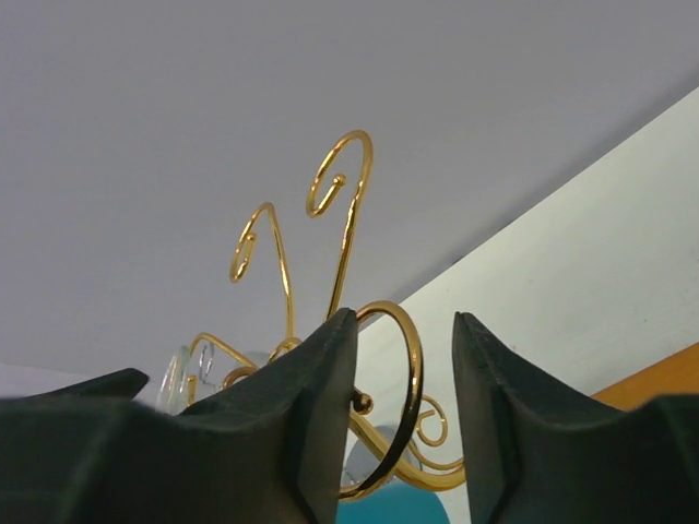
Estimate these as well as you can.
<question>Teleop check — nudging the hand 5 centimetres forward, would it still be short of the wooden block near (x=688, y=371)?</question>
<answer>Yes.</answer>
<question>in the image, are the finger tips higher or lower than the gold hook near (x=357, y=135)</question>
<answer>Lower.</answer>
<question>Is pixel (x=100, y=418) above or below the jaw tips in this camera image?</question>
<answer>Below.</answer>
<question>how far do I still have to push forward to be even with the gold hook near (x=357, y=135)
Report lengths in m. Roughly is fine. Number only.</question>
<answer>0.33</answer>
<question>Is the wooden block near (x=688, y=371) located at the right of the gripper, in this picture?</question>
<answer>Yes.</answer>
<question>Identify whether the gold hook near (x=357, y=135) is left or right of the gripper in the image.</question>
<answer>left</answer>
